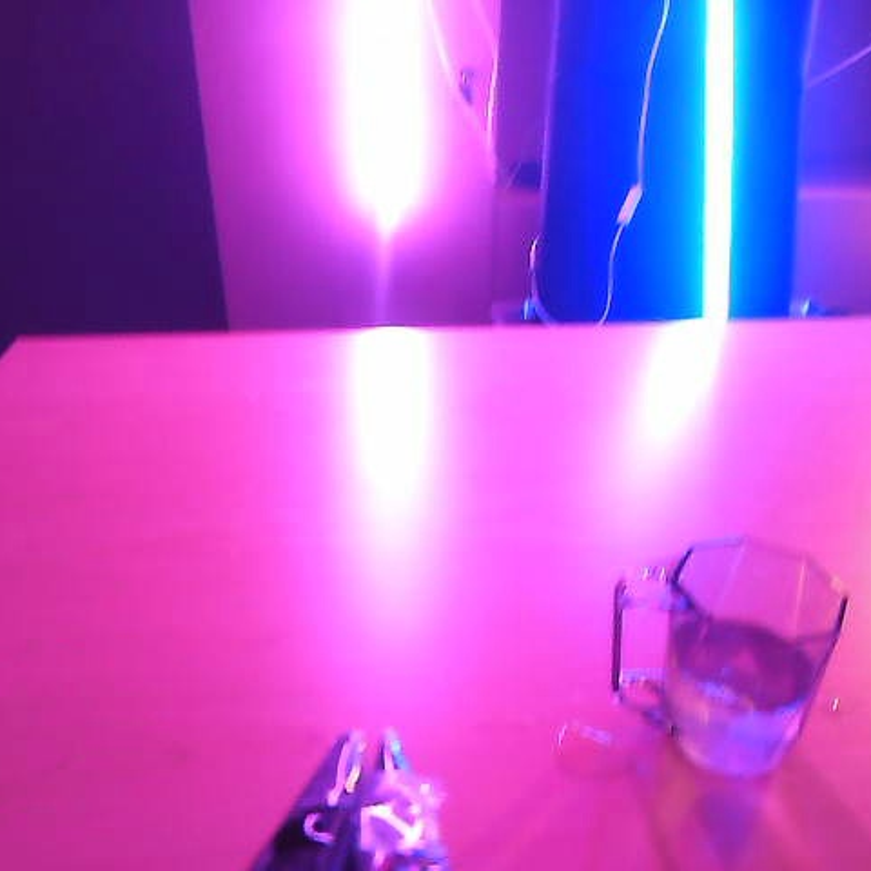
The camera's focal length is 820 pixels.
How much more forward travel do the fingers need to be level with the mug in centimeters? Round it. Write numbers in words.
Twenty-eight centimetres.
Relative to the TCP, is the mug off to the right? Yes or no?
Yes.
